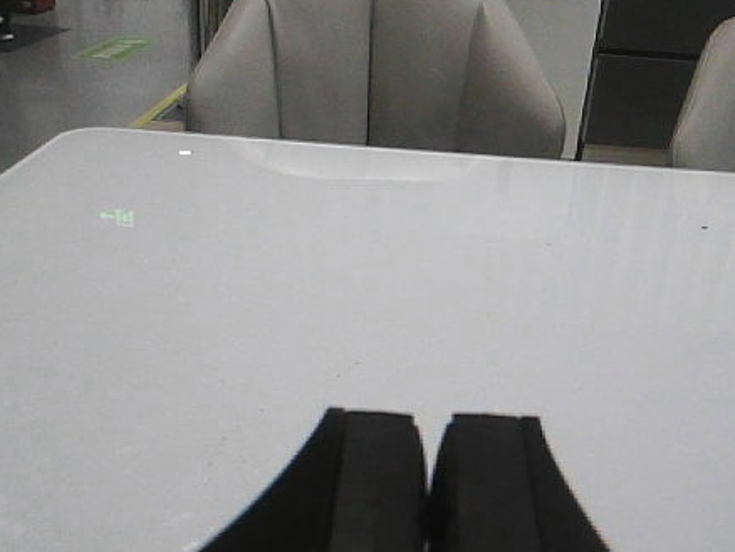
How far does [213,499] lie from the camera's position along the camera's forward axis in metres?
0.371

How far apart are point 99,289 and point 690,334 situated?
389 mm

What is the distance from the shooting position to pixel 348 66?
111.8 centimetres

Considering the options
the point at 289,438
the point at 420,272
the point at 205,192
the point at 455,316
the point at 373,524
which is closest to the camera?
the point at 373,524

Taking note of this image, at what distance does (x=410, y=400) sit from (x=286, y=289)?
0.154 meters

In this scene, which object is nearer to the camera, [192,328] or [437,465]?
[437,465]

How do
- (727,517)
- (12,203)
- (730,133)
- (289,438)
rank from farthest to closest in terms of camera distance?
(730,133)
(12,203)
(289,438)
(727,517)

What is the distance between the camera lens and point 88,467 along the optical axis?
39.0 cm

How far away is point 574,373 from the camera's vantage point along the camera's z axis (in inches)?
18.89

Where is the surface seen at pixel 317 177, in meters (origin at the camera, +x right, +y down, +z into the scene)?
(-0.047, -0.094, 0.792)

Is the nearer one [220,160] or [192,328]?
[192,328]

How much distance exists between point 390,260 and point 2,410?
28.5cm

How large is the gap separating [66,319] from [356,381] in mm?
186

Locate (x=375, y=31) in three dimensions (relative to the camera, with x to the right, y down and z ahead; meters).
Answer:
(0.011, -0.331, 1.123)

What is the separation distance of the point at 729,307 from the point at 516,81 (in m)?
0.564

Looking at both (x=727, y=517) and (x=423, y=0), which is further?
(x=423, y=0)

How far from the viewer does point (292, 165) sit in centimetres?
82.1

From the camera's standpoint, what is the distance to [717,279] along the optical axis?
612mm

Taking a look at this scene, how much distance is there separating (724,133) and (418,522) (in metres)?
1.010

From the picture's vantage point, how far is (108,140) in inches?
34.06

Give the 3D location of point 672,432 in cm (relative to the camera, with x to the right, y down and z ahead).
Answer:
(16.2, 8.3, 42.8)

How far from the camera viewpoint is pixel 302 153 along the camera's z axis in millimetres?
859

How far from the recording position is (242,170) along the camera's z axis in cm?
80.2
